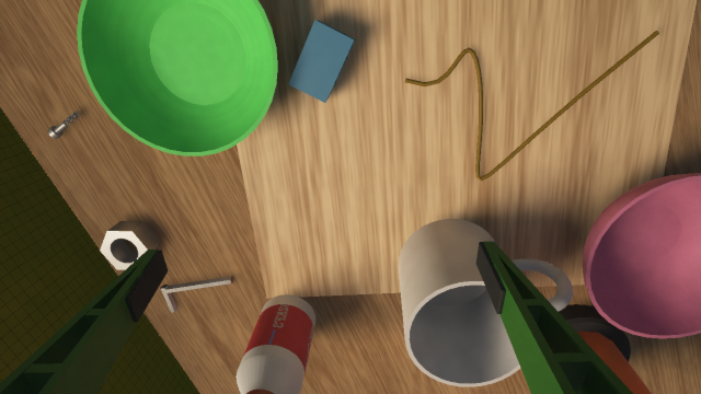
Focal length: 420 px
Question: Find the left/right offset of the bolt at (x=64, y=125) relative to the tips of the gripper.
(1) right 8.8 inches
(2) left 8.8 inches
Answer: 2

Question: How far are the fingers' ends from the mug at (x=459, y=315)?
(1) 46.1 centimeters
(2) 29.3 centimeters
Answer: 2

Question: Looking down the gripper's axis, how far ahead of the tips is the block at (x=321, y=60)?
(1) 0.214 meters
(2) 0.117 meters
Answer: 1

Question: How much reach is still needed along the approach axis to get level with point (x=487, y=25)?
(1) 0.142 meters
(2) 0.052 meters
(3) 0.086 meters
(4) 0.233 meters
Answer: 4

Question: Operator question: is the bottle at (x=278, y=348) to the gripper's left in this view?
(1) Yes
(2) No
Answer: 1

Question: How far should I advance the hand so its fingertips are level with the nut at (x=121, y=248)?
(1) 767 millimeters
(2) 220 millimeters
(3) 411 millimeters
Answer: 2

